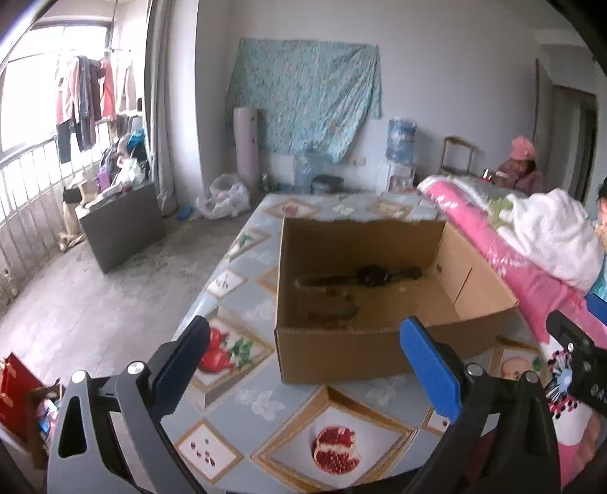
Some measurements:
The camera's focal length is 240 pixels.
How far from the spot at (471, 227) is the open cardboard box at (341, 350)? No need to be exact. Roughly 0.61 m
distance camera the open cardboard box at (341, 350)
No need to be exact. Roughly 0.19 m
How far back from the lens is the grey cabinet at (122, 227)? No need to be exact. Roughly 1.03 m
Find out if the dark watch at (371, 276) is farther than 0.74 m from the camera No
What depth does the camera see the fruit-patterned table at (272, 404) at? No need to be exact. Roughly 0.22 m
